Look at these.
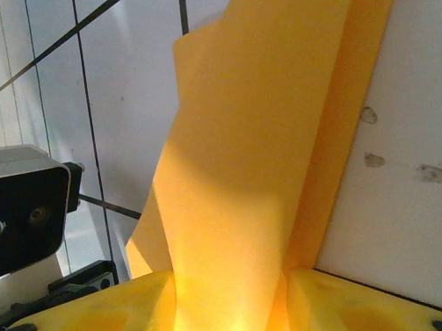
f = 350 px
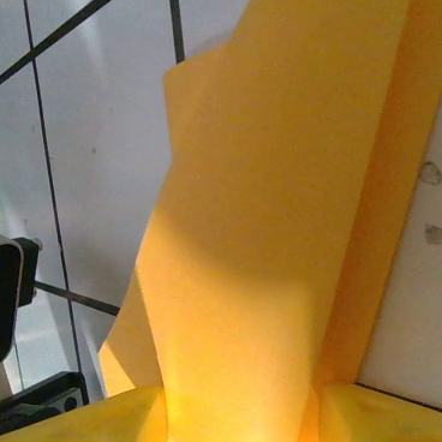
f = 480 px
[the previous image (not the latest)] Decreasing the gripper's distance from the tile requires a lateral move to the left.
